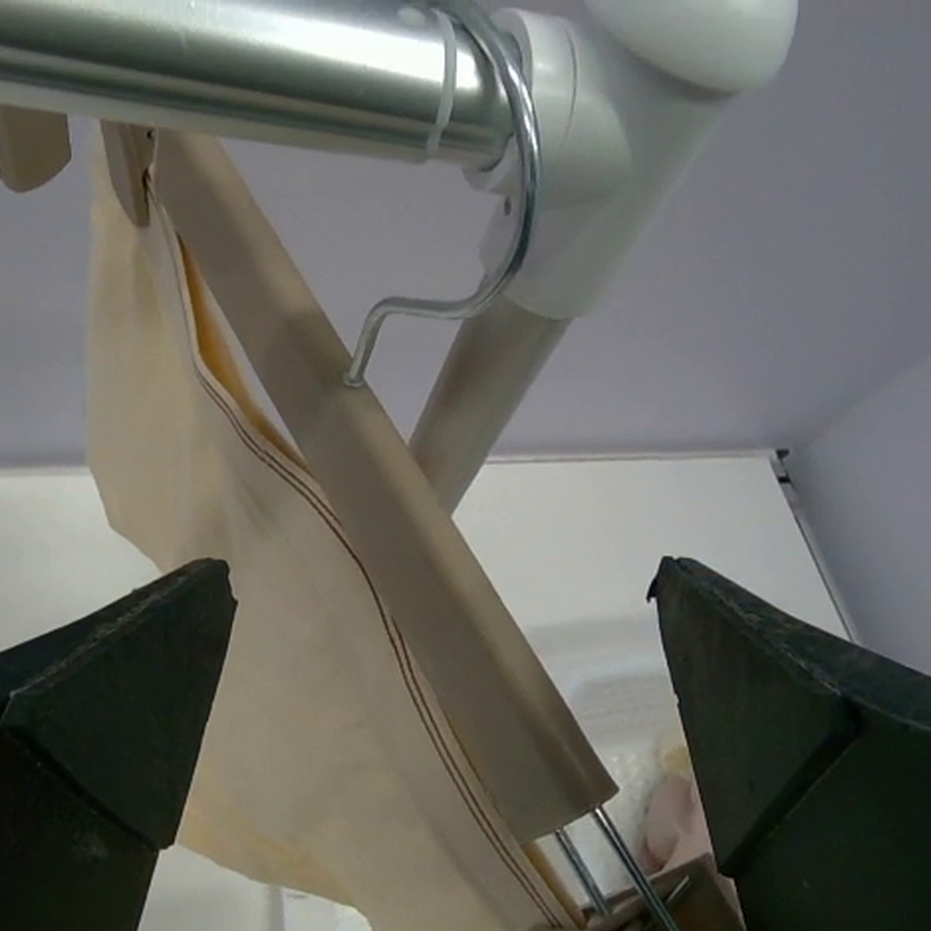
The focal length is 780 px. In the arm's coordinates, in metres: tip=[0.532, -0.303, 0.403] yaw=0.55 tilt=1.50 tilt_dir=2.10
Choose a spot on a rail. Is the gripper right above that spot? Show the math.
Rail: at (171, 60)
Where the gripper would land: (441, 574)
Gap right in the image ≈ -0.059 m
Gap up in the image ≈ 0.016 m
Image right, in the arm's axes = (cos(yaw), sin(yaw)) = (cos(0.55), sin(0.55)) = (0.853, 0.523)
Image up, in the arm's axes = (-sin(yaw), cos(yaw)) = (-0.523, 0.853)
Move = gap right × image right + gap up × image up = -0.059 × (0.853, 0.523) + 0.016 × (-0.523, 0.853) = (-0.059, -0.017) m
Goal = tip + move = (0.532, -0.303) + (-0.059, -0.017) = (0.473, -0.320) m
Length of the move = √((-0.059)² + (-0.017)²) = 0.061 m
Lined up (within 0.02 m)? 0.061 ≥ 0.02, so no
